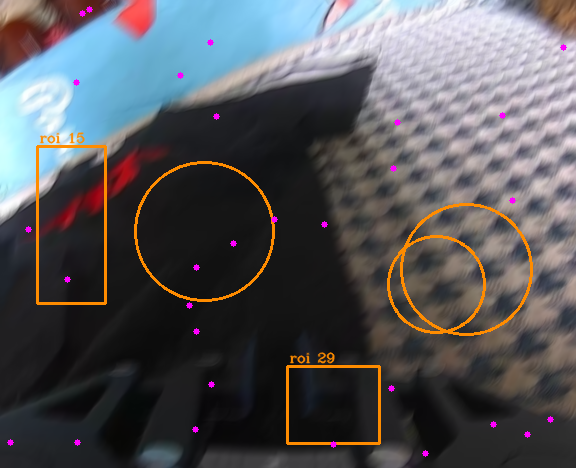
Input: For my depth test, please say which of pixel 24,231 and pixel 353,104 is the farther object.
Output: Looks like pixel 24,231.
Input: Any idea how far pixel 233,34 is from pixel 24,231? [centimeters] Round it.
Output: They're about 35 centimetres apart.
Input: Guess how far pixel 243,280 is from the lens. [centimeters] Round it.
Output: 22 centimetres or so.
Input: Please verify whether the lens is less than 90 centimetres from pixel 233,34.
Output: Yes.
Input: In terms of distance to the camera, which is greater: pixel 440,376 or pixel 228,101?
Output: Pixel 228,101, it's more distant.
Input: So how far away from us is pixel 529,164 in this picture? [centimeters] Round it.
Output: Approximately 21 centimetres.
